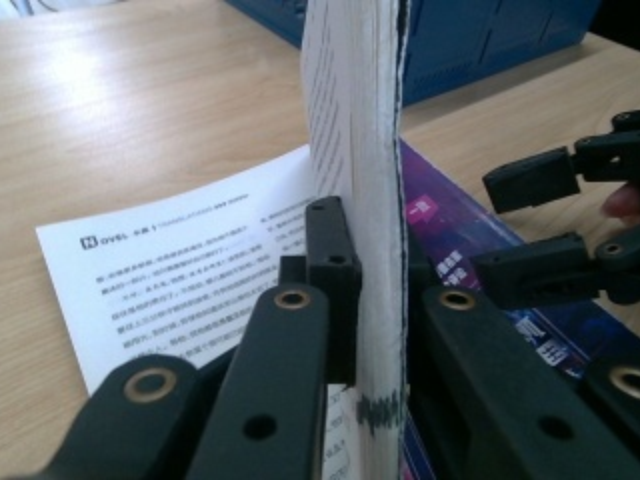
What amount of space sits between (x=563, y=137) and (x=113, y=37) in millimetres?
348

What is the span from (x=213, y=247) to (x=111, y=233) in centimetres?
4.8

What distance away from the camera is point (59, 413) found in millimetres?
148

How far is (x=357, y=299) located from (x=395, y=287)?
13 millimetres

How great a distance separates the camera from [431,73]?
0.970ft

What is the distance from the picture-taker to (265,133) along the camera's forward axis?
0.27m

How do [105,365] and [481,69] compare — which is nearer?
[105,365]

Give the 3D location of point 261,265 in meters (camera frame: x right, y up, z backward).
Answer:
(-0.027, -0.011, -0.196)

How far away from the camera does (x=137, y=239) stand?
0.20 metres

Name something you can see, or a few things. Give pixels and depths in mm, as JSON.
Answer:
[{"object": "pages", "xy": [369, 201], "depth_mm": 76}]

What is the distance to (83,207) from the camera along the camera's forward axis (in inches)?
8.50

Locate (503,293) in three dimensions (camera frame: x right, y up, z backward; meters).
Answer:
(0.068, -0.020, -0.162)

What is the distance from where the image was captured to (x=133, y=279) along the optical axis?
0.19 m

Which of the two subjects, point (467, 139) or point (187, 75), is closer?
point (467, 139)

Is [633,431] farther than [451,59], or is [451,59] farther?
[451,59]

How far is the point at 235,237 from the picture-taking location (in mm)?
207

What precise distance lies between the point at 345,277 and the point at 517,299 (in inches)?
4.19

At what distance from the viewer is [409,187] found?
8.95 inches
